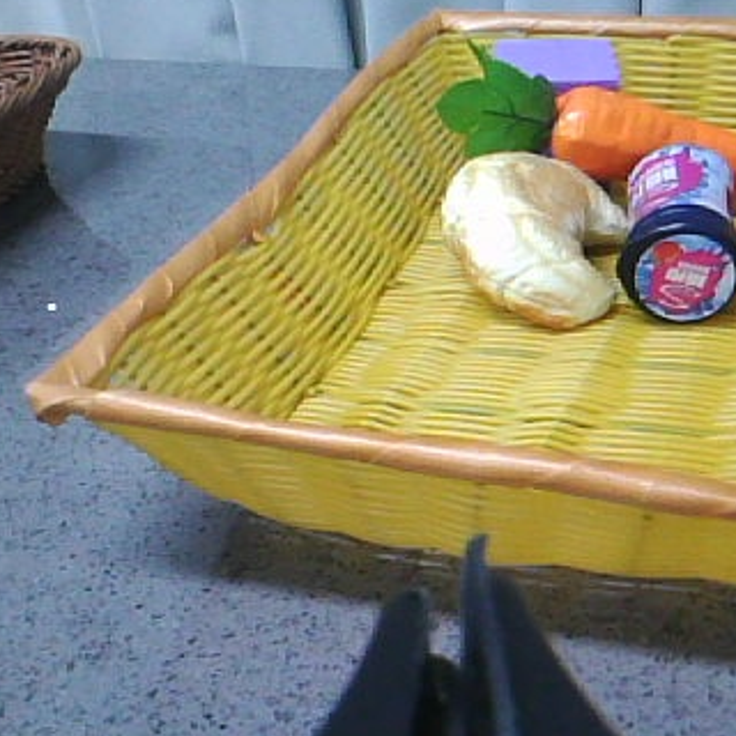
The small jar width? Reply in plain English. -> Approximately 0.040 metres.
Please tell me the depth of the small jar as seen from the camera. Reply in plain English. -> 0.451 metres from the camera.
